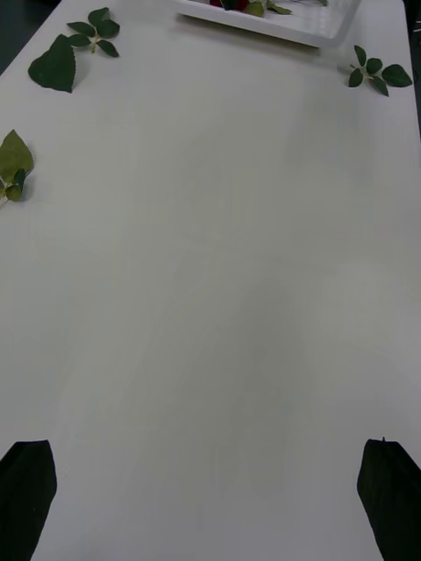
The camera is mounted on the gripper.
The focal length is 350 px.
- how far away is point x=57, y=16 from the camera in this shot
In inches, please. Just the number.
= 25.3
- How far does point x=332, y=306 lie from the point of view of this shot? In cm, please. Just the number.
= 44.6
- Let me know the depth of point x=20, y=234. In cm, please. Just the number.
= 43.4
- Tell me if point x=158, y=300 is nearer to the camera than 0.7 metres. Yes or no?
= Yes.
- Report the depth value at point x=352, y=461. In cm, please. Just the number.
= 36.7
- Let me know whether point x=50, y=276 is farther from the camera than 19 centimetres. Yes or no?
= Yes.
